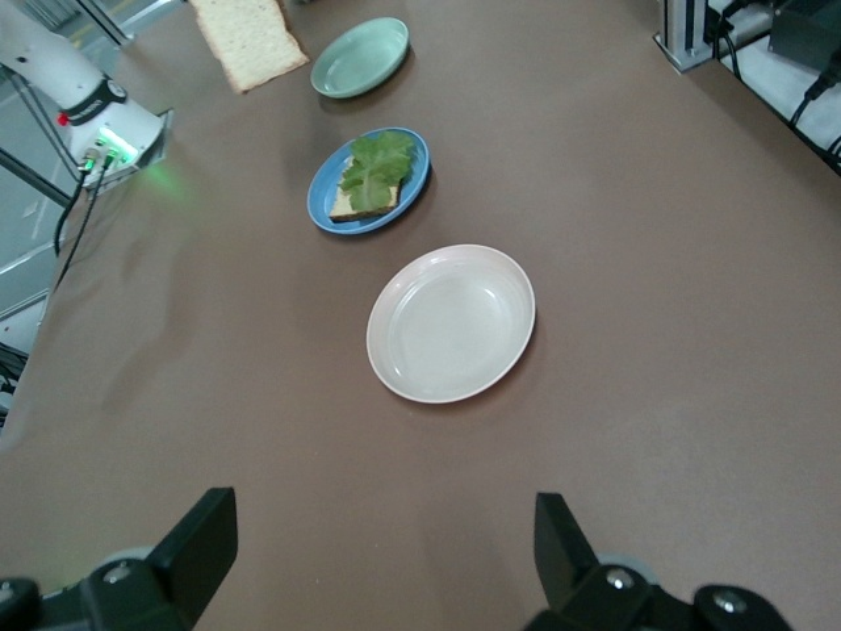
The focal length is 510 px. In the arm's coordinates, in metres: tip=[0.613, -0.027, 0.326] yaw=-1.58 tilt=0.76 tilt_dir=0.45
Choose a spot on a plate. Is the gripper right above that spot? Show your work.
Plate: at (451, 322)
Going straight down, the gripper lands at: (562, 576)
Error right in the picture ~ -0.084 m
Error up in the picture ~ 0.263 m
Picture right, in the arm's axes = (cos(yaw), sin(yaw)) = (cos(-1.58), sin(-1.58)) = (-0.009, -1.000)
Picture up, in the arm's axes = (-sin(yaw), cos(yaw)) = (1.000, -0.009)
Move = error right * picture right + error up * picture up = -0.084 * (-0.009, -1.000) + 0.263 * (1.000, -0.009) = (0.264, 0.082) m
New position = tip + move = (0.613, -0.027) + (0.264, 0.082) = (0.877, 0.055) m
Distance to move = sqrt(0.264**2 + 0.082**2) = 0.276 m
Lined up (within 0.02 m)? 0.276 >= 0.02, so no
